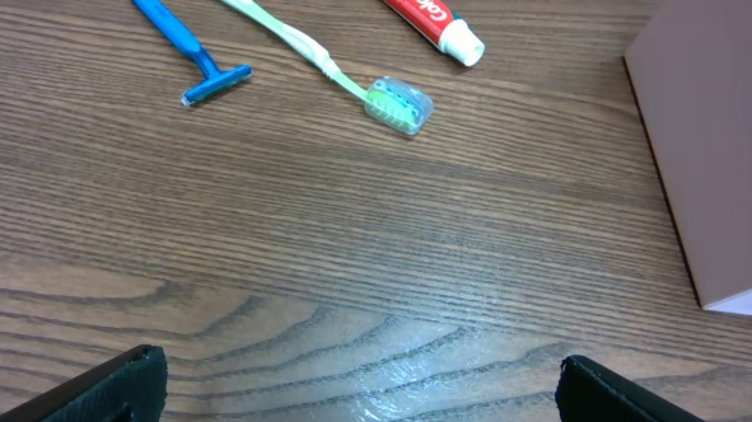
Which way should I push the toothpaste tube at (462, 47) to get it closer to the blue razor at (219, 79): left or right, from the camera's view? left
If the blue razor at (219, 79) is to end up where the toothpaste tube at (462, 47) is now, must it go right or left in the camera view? right
